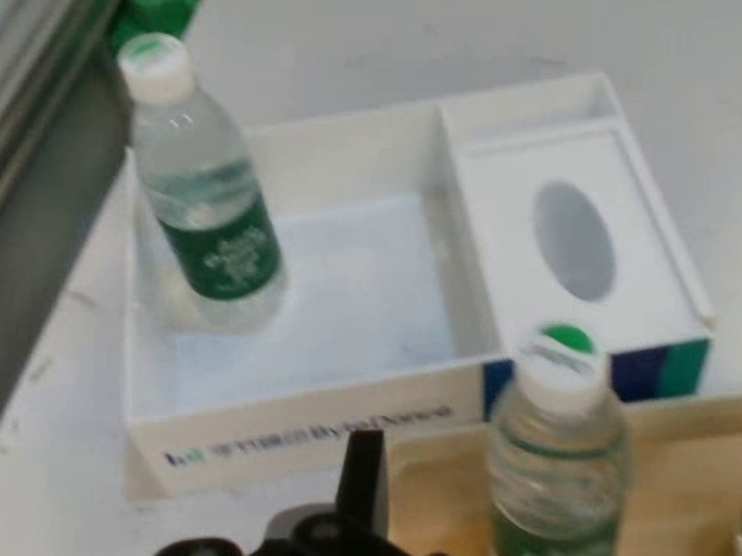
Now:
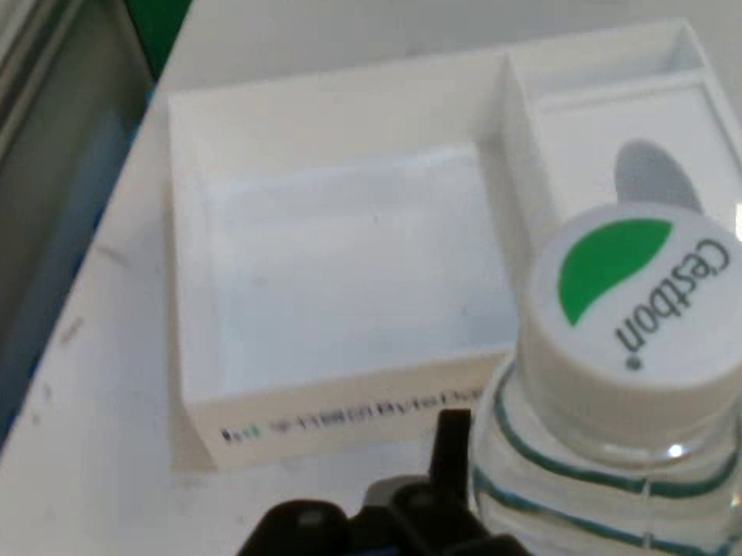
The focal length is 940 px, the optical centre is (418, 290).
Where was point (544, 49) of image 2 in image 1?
[473, 102]
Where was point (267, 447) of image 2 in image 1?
[211, 471]
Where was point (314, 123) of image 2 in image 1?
[266, 175]
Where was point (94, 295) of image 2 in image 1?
[63, 337]
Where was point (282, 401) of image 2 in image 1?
[219, 424]
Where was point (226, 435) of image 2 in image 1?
[171, 459]
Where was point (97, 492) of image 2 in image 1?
[55, 517]
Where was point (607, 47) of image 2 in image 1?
[532, 99]
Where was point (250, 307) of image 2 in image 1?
[205, 345]
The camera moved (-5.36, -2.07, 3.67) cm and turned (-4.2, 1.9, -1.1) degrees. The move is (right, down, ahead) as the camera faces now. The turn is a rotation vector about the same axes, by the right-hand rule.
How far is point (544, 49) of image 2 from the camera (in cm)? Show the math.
In image 1: (473, 102)
Lens distortion: small
Without the rotation = (473, 102) rotated by (4.2, -1.9, 1.1) degrees = (447, 30)
Shift in x = 447 − 544 = -97 px
Pixels from centre = 447 − 418 = 29 px
Depth = (focal length × move right − pixels from centre × move ahead) ÷ shift = (940 × (-5.36) − 29 × 3.67) ÷ (-97) = (-5038.4 − 106.43) ÷ (-97) = -5144.83 ÷ (-97) = 53.0 cm
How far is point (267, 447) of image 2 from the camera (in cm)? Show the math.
In image 1: (211, 471)
Lens distortion: small
Without the rotation = (211, 471) rotated by (4.2, -1.9, 1.1) degrees = (178, 397)
Shift in x = 178 − 267 = -89 px
Pixels from centre = 178 − 418 = -240 px
Depth = (focal length × move right − pixels from centre × move ahead) ÷ shift = (940 × (-5.36) − (-240) × 3.67) ÷ (-89) = (-5038.4 − (-880.8)) ÷ (-89) = -4157.6 ÷ (-89) = 46.7 cm
